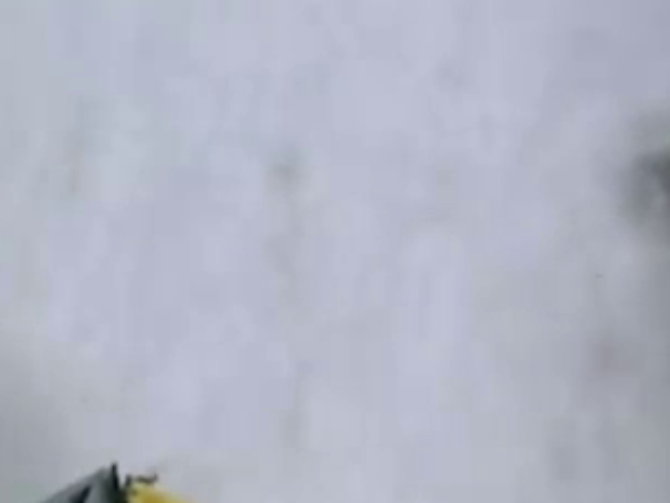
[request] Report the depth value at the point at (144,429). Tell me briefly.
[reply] The distance from the camera to the point at (144,429) is 6.8 in.
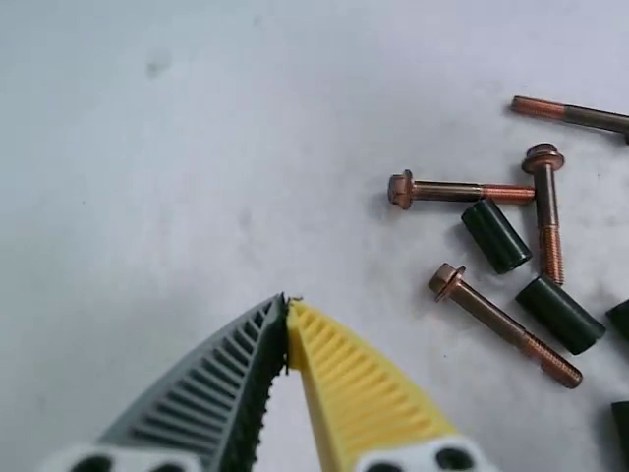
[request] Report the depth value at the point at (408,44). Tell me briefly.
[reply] The distance from the camera to the point at (408,44) is 10.9 in.
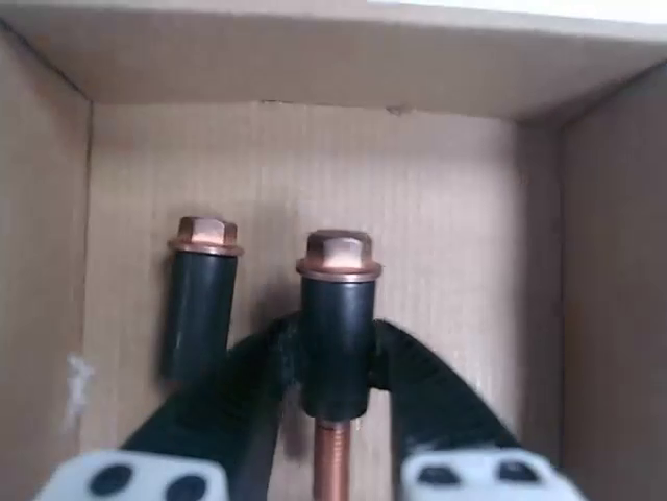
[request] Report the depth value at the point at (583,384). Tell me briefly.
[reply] The distance from the camera to the point at (583,384) is 5.2 in.
